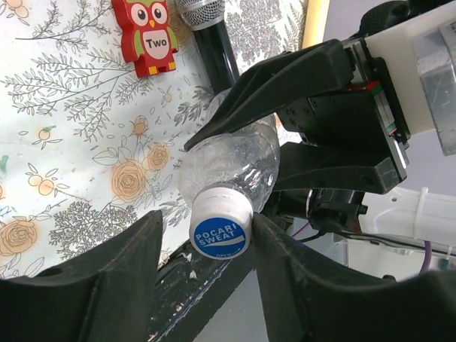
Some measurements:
Prompt: Turning the camera which way, left or right, would succeed in moving the red owl block at pixel <149, 41> toward the centre of the frame? Answer in JSON.
Response: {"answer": "left"}

Prompt: Suppose two copies of the red owl block at pixel <149, 41> slid sideways at the same speed in opposite directions. Which way, right or left, is the one that exits the photo first going? Answer in JSON.
Response: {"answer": "left"}

Prompt: If this were one lens of a stereo pair, which would show the smaller disparity between left and right images: the microphone or the cap at pixel <223, 211>? Answer in JSON.
Response: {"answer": "the microphone"}

Prompt: If the rule is 'grab the cap at pixel <223, 211> unless it is farther from the camera than the microphone', should the cap at pixel <223, 211> be grabbed? Answer in JSON.
Response: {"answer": "yes"}

